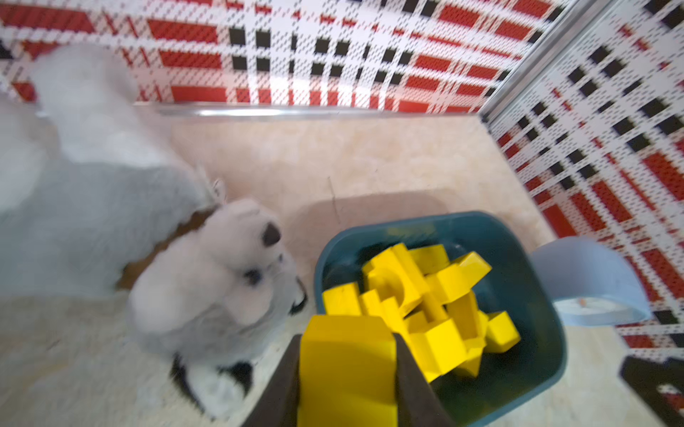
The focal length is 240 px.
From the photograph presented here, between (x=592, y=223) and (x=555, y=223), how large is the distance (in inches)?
2.19

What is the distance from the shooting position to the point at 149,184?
0.153 meters

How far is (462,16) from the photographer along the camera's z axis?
35.8 cm

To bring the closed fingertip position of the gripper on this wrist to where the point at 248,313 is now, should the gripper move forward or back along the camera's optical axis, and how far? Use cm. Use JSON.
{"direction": "forward", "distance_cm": 6.1}

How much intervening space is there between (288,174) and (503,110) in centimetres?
49.7

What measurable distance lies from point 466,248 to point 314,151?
0.782 ft

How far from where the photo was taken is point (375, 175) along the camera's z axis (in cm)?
35.1

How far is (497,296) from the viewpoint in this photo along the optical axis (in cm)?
29.3

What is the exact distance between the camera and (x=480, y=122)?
0.497 m

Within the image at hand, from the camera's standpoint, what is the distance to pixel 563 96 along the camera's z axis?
44.0 cm

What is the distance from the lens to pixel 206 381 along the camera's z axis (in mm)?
148

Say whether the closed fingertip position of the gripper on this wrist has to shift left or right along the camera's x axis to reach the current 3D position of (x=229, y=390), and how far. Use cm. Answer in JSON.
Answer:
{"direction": "left", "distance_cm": 7.4}

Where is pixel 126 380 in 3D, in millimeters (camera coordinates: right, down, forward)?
(-170, 123, 186)

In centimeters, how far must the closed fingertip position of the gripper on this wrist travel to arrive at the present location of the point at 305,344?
2.7

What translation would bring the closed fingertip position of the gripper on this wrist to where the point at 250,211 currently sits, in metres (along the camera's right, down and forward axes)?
(-0.068, -0.050, 0.076)

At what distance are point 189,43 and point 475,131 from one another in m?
0.486

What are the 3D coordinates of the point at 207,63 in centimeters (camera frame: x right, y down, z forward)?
(-18.1, -18.1, 31.4)

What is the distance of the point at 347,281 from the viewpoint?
26.3 cm

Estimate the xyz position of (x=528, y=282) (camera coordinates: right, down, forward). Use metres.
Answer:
(0.204, 0.075, 0.268)

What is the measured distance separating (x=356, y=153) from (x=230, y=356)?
282mm

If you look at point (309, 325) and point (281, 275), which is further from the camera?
point (281, 275)

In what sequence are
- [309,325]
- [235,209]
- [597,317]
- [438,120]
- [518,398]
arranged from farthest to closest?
[438,120] → [597,317] → [518,398] → [235,209] → [309,325]

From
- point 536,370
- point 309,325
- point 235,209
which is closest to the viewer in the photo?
point 309,325

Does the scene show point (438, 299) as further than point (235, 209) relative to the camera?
Yes

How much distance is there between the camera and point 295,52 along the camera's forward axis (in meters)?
0.338

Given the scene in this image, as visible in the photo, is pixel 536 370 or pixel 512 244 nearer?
pixel 536 370

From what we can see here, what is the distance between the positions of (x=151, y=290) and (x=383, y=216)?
0.249 m
